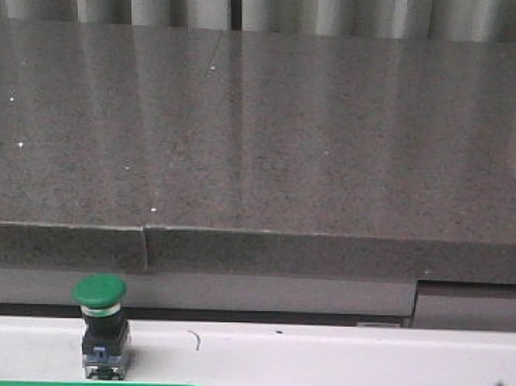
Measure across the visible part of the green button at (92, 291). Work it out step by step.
Actual size: about 3.7 cm
Edge pixels: (72, 291), (125, 291)
Size in the image = 125 - 72 = 53 px
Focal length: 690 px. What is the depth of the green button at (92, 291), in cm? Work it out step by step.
Distance from the camera = focal length * actual size / size in the image = 690 * 3.7 / 53 = 48.2 cm
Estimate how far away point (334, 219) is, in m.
0.574
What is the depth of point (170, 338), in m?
0.583
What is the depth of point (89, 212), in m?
0.565
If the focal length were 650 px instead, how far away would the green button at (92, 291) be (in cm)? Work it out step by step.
Distance from the camera = focal length * actual size / size in the image = 650 * 3.7 / 53 = 45.4 cm
